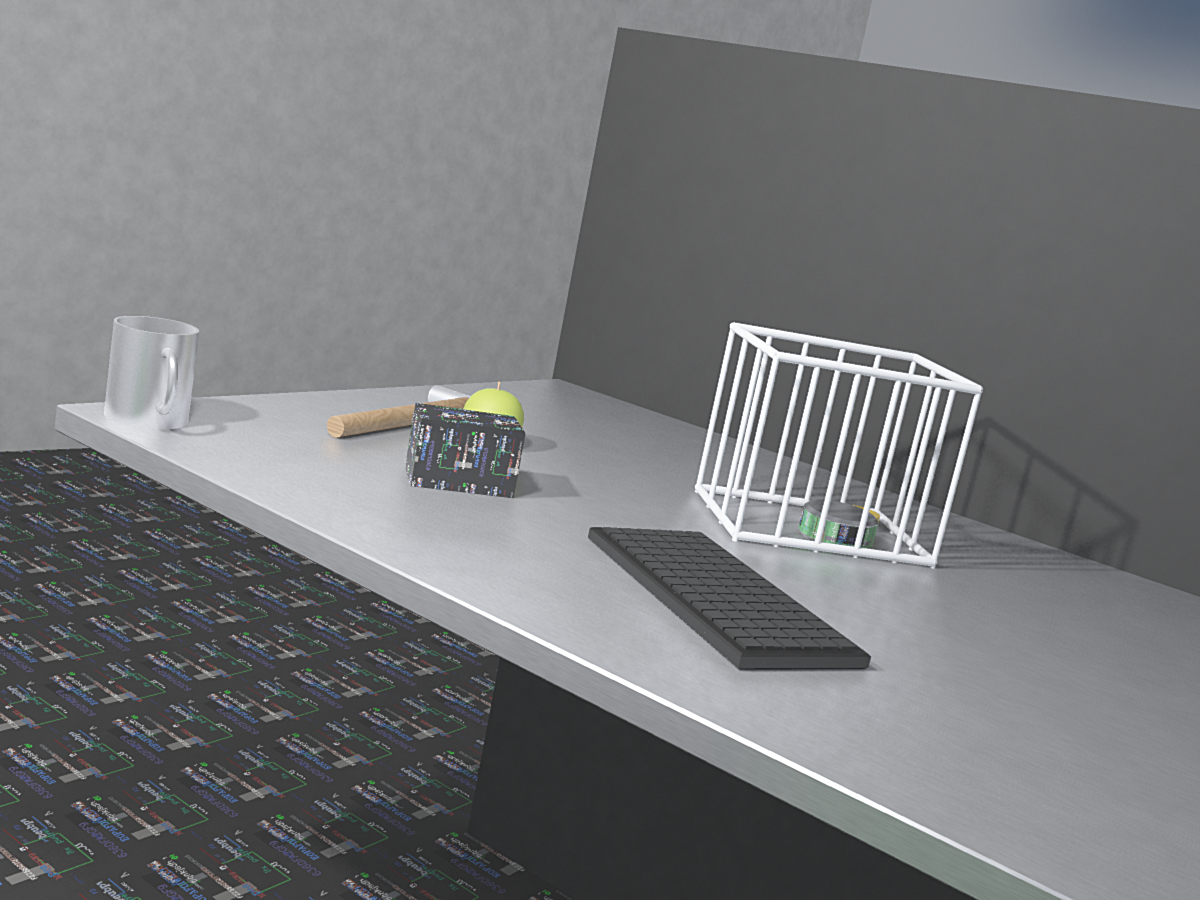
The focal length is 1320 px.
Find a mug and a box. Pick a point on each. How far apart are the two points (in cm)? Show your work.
Mug: pixel (151, 372), depth ≈ 137.7 cm
Box: pixel (464, 450), depth ≈ 137.6 cm
Offset across the image ≈ 33.8 cm
Depth offset = 137.7 − 137.6 = 0.1 cm
Total distance = √(offset across the image² + depth offset²) = √(33.8² + 0.1²) = 33.8 cm
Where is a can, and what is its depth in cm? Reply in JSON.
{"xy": [837, 523], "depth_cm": 144.4}
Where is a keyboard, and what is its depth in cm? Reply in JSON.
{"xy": [727, 601], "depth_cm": 116.2}
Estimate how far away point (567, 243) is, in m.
5.185
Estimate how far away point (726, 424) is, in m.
1.497
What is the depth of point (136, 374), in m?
1.376
